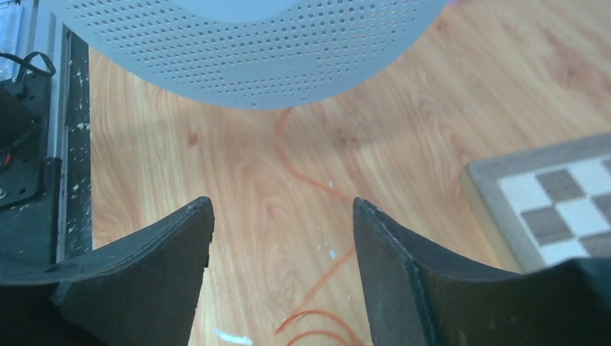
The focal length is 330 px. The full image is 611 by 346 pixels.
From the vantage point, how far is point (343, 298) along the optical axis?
278 millimetres

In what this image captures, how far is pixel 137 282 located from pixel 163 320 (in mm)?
21

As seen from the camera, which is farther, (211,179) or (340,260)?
(211,179)

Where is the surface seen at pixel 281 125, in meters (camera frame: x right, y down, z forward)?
(-0.027, -0.053, 0.371)

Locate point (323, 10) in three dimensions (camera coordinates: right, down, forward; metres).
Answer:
(0.008, -0.072, 0.147)

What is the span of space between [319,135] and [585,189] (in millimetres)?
240

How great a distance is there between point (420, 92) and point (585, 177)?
17.2cm

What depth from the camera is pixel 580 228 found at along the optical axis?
0.890 feet

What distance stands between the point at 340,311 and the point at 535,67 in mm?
359

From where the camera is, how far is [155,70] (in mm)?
183

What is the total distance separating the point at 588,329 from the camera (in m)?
0.034

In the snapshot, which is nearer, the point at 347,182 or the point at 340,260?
the point at 340,260

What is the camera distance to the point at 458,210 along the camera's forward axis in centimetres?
31.1

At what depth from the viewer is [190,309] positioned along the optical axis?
0.379 ft

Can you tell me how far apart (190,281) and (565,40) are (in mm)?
508

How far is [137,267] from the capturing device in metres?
0.079

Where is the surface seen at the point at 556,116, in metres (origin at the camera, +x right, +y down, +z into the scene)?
(0.266, -0.060, 0.358)

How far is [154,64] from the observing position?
18.0cm

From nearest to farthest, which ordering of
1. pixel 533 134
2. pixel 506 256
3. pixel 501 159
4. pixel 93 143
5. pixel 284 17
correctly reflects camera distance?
1. pixel 284 17
2. pixel 506 256
3. pixel 501 159
4. pixel 533 134
5. pixel 93 143

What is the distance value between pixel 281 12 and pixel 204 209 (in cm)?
9.4

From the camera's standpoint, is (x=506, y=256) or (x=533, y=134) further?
(x=533, y=134)

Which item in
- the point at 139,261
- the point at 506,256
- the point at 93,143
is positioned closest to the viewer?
the point at 139,261

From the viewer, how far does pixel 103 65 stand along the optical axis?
0.438 m
